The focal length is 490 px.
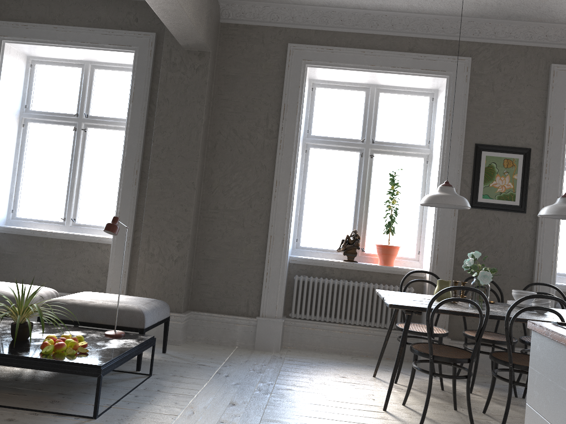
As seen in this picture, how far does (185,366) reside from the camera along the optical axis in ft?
12.7

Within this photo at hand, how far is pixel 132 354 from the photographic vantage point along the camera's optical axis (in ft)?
10.4

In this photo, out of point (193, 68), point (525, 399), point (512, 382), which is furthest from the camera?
point (193, 68)

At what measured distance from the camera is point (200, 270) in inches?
187

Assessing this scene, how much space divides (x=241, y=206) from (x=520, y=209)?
2643 millimetres

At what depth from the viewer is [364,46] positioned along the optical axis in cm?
477

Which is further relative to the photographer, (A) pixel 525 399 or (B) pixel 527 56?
(B) pixel 527 56

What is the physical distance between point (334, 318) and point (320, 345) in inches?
12.6

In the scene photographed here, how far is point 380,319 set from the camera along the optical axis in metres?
4.84

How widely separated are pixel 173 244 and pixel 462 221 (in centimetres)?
273

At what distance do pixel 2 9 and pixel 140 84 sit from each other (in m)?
1.67

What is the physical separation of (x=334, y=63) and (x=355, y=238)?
173 cm

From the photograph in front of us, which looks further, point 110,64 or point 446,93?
point 110,64

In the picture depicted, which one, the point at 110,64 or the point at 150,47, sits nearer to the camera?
the point at 150,47

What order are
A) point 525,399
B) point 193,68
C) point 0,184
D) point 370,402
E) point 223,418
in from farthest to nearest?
1. point 0,184
2. point 193,68
3. point 525,399
4. point 370,402
5. point 223,418

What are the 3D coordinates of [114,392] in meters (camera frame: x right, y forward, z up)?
(-1.22, 3.16, -1.16)

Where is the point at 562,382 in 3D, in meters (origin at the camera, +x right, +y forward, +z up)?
(0.98, 1.85, -0.65)

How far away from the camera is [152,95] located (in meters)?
4.86

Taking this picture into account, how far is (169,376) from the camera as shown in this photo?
359cm

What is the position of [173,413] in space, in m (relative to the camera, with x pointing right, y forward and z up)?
(-0.78, 2.91, -1.20)

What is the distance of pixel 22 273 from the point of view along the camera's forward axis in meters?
5.06

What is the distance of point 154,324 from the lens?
3842 millimetres

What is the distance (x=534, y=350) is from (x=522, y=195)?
9.15 feet
